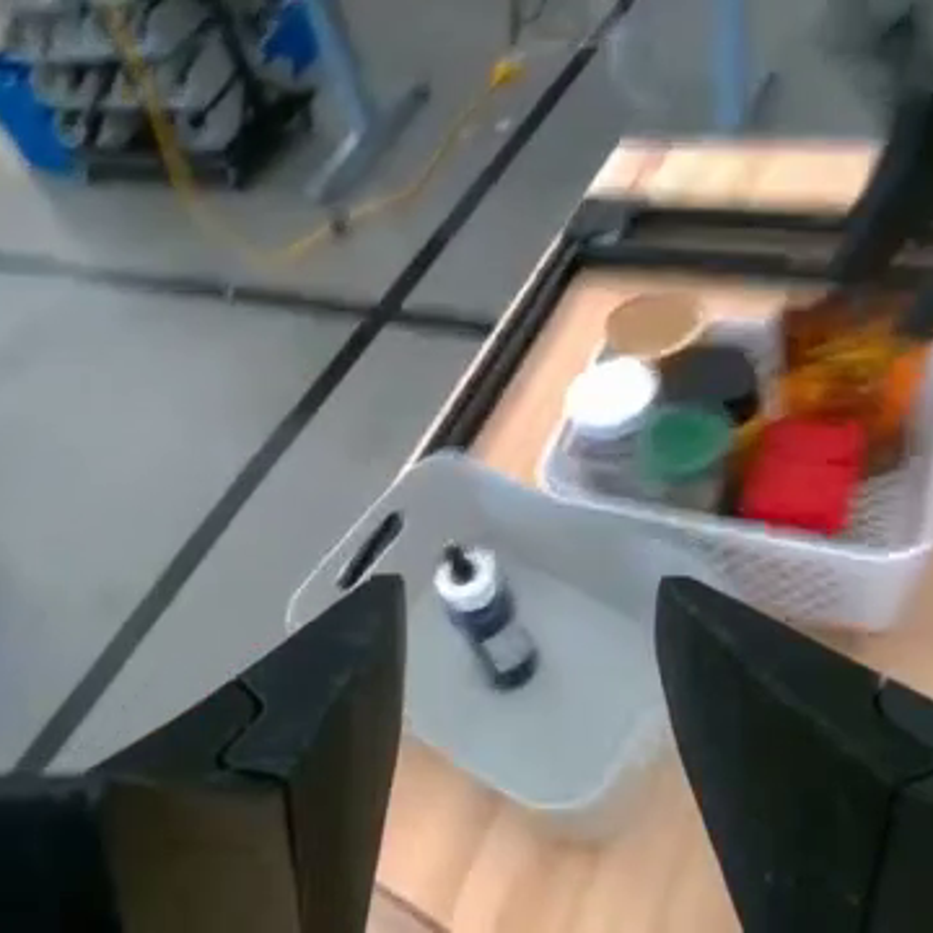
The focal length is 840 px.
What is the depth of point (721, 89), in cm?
224.0
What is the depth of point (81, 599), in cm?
185.1
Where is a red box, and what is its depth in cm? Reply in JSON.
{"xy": [804, 478], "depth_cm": 40.2}
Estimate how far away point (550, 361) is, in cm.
63.1
